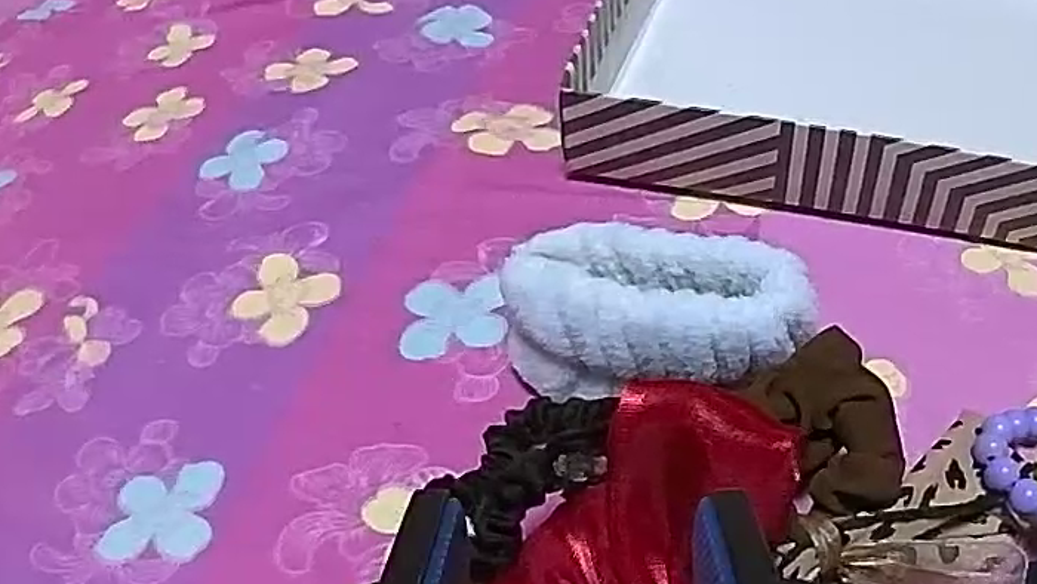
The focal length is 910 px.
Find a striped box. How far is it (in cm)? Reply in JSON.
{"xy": [619, 140], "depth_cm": 31.8}
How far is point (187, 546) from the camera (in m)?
0.233
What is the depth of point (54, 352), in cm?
28.7
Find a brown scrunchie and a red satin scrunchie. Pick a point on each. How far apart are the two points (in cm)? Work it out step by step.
Brown scrunchie: pixel (824, 395), depth ≈ 21.1 cm
Red satin scrunchie: pixel (602, 574), depth ≈ 19.5 cm
Difference in the image plane ≈ 6.5 cm
Depth difference = 21.1 - 19.5 = 1.6 cm
Straight-line distance = sqrt(difference in the image plane^2 + depth difference^2) = sqrt(6.5^2 + 1.6^2) = 6.7 cm
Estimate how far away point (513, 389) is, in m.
0.270
